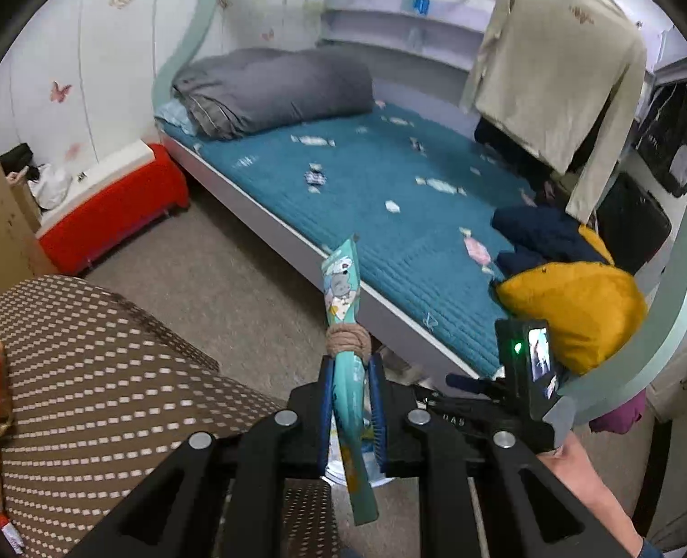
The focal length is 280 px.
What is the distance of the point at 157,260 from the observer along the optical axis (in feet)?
3.533

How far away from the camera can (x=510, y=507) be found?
3.7 centimetres

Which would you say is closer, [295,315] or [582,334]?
[582,334]

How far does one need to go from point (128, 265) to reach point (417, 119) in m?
1.688

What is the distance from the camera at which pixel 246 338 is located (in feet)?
3.019

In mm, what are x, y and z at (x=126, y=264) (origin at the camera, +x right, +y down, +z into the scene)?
(-1043, -83, 1039)

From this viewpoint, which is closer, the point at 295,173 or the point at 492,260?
the point at 492,260

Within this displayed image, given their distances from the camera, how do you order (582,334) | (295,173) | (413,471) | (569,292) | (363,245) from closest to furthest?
(413,471)
(582,334)
(569,292)
(363,245)
(295,173)

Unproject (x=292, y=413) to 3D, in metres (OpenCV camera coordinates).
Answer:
(-0.016, 0.042, 0.079)

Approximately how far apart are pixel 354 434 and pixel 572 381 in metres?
0.576

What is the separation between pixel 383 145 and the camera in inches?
40.77

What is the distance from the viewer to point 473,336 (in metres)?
0.502

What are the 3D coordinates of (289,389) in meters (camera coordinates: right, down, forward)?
(-0.173, 0.349, 0.827)

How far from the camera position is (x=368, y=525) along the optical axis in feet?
1.868

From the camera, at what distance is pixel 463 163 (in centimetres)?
104.2

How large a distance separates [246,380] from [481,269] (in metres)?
0.770

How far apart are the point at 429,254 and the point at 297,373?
55.6 centimetres

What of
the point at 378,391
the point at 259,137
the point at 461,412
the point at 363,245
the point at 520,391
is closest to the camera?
the point at 378,391

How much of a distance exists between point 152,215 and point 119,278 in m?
0.347

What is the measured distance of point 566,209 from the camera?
1.766 feet

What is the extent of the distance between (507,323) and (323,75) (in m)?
1.260

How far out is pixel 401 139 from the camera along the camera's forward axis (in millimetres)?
1110

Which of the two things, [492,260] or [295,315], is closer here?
[492,260]
